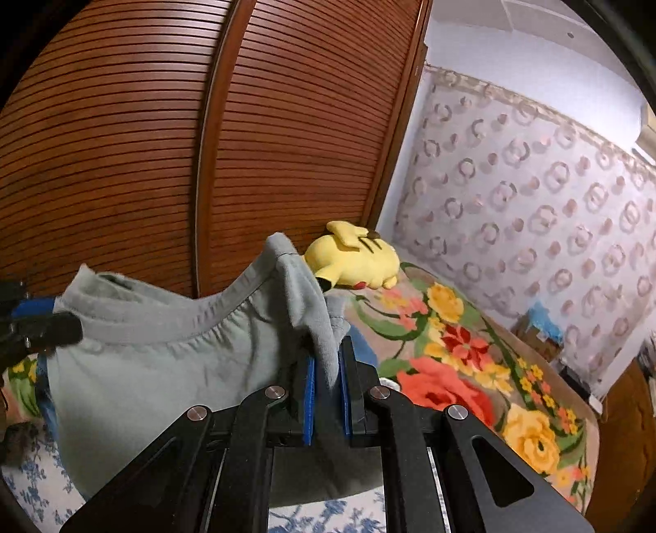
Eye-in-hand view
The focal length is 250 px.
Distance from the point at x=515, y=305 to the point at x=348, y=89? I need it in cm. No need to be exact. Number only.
162

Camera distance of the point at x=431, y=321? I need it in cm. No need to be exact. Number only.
87

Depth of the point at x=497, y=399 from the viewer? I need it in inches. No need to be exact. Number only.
24

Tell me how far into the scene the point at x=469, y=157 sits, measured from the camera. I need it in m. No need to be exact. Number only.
1.40

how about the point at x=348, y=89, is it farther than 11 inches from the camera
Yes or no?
yes

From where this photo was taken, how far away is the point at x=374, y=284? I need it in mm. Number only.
900

